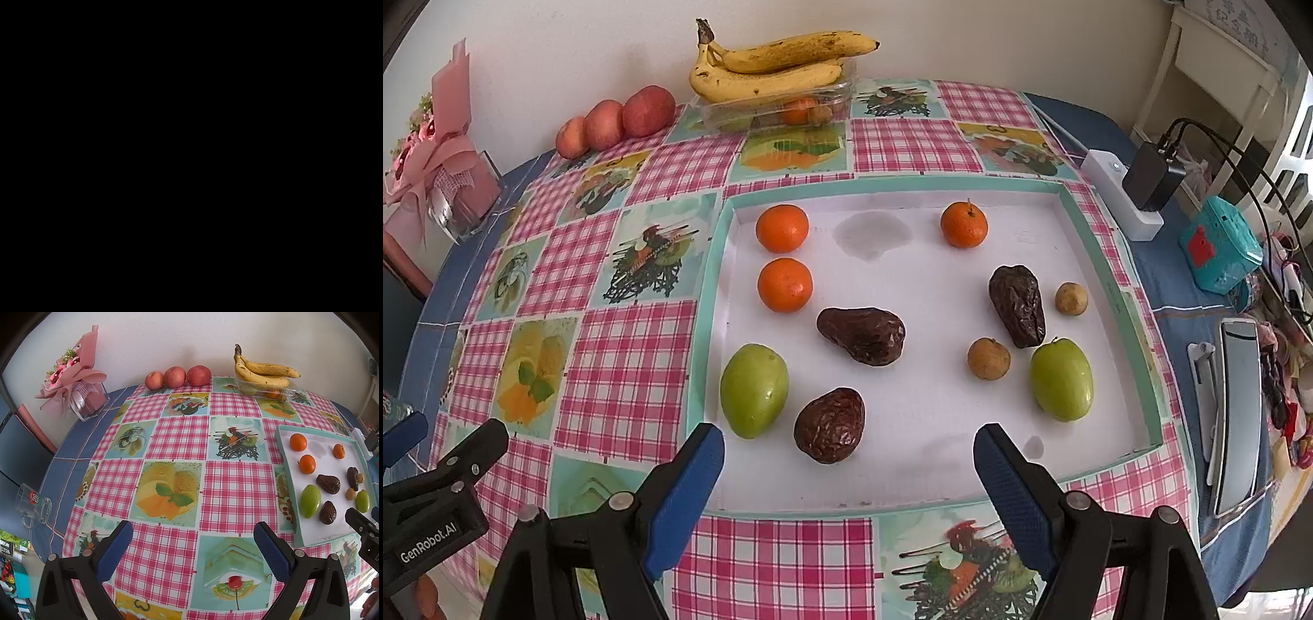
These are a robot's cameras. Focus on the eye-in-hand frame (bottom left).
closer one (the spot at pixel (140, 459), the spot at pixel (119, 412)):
spot at pixel (140, 459)
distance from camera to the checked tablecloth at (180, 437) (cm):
30.0
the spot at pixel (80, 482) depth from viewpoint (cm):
28.7
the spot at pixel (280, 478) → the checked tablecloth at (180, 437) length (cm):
21.5
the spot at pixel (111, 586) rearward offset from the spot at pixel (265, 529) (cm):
8.2
